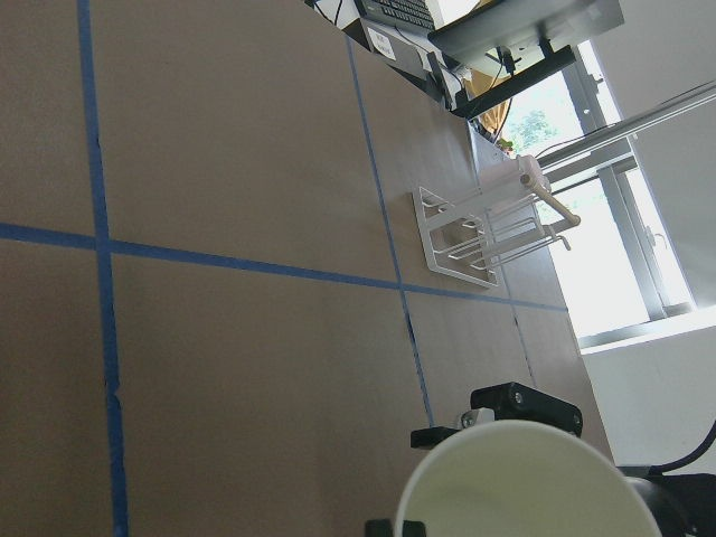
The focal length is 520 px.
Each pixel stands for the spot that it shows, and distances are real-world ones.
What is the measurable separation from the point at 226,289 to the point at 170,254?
56 mm

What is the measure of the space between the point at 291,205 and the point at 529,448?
1.237 ft

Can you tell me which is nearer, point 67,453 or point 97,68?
point 67,453

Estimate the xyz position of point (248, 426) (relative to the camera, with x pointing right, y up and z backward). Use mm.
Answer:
(-87, -123, -411)

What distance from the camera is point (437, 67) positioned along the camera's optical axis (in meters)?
1.226

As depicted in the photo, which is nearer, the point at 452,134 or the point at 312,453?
the point at 312,453

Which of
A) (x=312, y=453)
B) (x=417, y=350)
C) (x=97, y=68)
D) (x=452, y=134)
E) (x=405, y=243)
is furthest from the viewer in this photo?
(x=452, y=134)

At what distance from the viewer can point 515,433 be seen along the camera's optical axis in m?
0.224

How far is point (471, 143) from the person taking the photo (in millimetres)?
1103

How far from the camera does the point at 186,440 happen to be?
364 mm

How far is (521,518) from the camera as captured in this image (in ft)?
0.788

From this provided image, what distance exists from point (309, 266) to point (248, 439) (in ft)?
0.624

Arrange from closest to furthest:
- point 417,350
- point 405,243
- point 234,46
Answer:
point 234,46 → point 417,350 → point 405,243

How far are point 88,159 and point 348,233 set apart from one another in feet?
1.001

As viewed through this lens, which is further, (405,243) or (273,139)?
(405,243)

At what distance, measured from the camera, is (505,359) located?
881mm

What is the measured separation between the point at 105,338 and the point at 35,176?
0.378ft

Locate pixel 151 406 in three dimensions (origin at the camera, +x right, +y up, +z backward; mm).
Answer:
(-140, -91, -351)

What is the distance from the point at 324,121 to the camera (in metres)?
0.651

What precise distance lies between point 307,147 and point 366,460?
34.8cm

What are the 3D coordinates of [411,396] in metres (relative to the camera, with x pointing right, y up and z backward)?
(0.062, -0.147, -0.611)

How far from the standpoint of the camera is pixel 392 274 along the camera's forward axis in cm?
66.7

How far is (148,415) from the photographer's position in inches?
13.70
